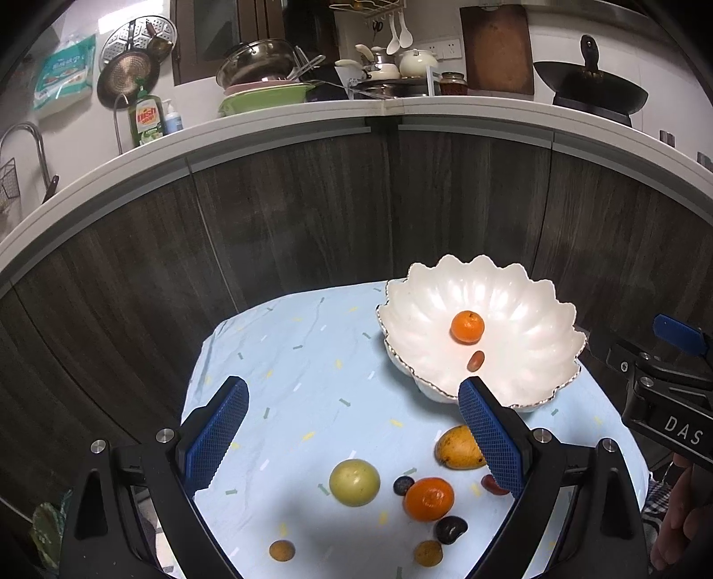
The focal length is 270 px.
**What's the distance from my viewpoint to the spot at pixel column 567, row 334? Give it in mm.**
287 millimetres or so.

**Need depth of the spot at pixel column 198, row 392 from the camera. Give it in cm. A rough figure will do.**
That's 33 centimetres.

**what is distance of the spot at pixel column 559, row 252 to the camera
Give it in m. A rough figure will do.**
0.39 metres from the camera.

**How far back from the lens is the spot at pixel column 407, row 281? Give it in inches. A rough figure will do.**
Its depth is about 16 inches.

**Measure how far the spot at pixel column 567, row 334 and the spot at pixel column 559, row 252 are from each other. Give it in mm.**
Close to 187 millimetres.

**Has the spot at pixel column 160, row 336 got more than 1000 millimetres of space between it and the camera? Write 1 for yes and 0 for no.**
0

